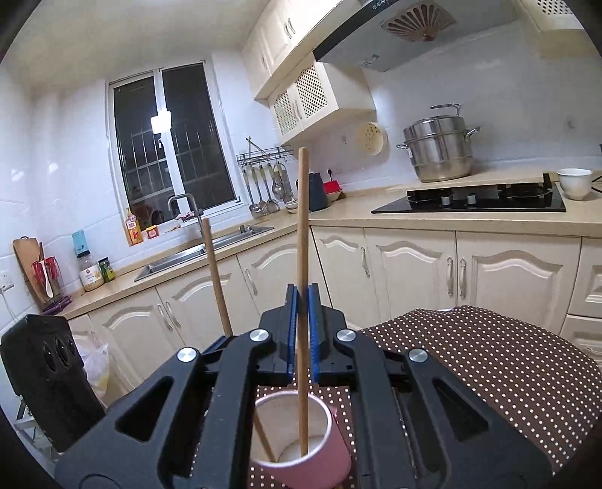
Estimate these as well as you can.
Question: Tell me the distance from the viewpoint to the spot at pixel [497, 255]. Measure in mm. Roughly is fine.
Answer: 465

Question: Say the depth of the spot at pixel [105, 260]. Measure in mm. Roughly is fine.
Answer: 1115

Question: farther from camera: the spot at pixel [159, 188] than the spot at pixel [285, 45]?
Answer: Yes.

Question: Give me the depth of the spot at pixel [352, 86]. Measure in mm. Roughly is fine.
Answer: 1164

